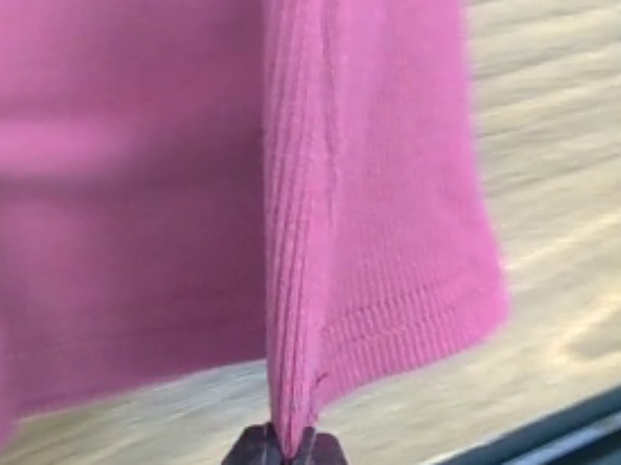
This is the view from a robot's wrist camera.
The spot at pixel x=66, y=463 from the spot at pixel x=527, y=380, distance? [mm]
120 mm.
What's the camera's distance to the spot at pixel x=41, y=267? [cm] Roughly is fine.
17 cm.
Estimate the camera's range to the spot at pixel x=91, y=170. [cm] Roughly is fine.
17 cm.
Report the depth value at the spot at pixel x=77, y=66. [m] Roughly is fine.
0.17 m.
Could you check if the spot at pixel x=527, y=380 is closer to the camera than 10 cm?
No.
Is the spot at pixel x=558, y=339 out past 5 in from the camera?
Yes.
